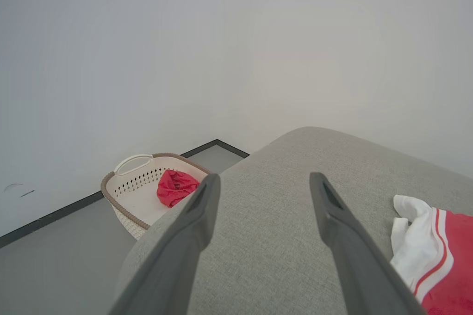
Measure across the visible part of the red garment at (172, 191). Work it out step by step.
True size ≈ 11.6 cm
Edges: (164, 204), (185, 173)
Size in pixels = √((185 − 164)² + (204 − 173)²) = 37 px
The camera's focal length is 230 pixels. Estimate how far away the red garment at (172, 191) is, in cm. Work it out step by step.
Distance from the camera = focal length × true size / size in pixels = 230 × 11.6 / 37 = 72.1 cm
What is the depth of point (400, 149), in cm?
69.6
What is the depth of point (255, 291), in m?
0.217
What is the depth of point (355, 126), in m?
0.743
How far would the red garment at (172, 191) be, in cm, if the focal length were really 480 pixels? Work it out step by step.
Distance from the camera = focal length × true size / size in pixels = 480 × 11.6 / 37 = 150.5 cm
